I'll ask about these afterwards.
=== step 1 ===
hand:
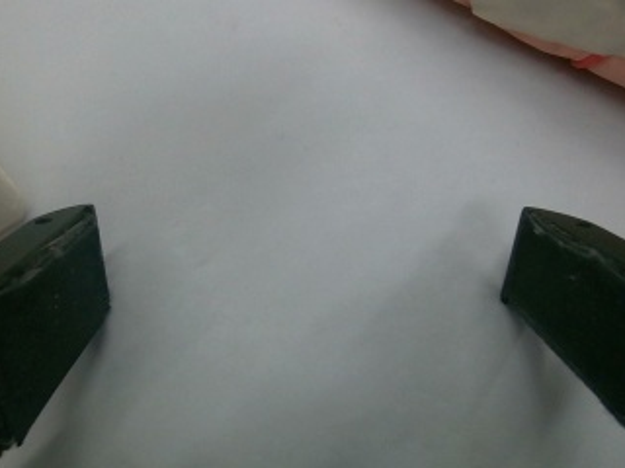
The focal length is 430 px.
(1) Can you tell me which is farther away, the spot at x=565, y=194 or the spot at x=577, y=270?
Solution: The spot at x=565, y=194.
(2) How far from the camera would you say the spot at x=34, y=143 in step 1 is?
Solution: About 107 millimeters.
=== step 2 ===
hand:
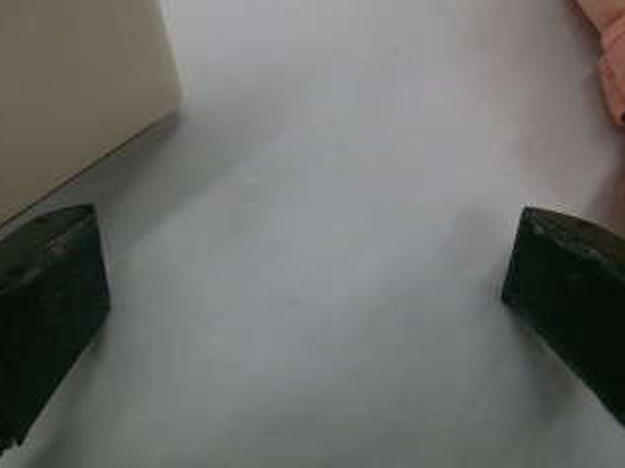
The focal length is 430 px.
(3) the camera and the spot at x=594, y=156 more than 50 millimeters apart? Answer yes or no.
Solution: Yes.
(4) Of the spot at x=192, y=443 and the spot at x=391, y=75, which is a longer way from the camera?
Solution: The spot at x=391, y=75.
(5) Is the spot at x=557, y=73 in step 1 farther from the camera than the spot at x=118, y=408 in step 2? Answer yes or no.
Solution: Yes.
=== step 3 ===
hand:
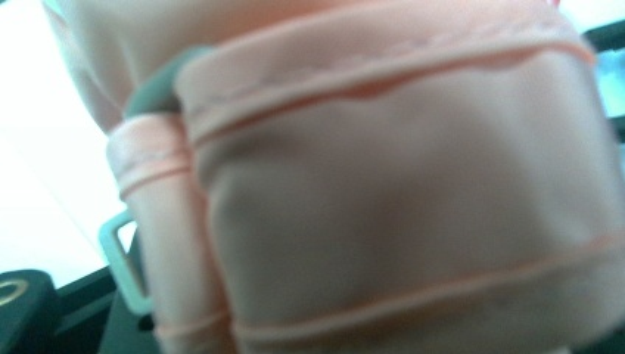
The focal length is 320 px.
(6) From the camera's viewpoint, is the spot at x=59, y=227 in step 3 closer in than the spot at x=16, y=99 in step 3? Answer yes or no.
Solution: Yes.
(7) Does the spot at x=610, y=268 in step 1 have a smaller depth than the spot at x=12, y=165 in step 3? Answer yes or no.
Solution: Yes.
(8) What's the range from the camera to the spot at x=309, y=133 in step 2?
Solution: About 116 millimeters.
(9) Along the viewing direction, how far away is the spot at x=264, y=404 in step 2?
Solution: About 88 millimeters.
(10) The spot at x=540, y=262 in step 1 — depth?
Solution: About 82 millimeters.
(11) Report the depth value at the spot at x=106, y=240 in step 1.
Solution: About 98 millimeters.
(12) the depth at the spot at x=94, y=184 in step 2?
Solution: About 94 millimeters.
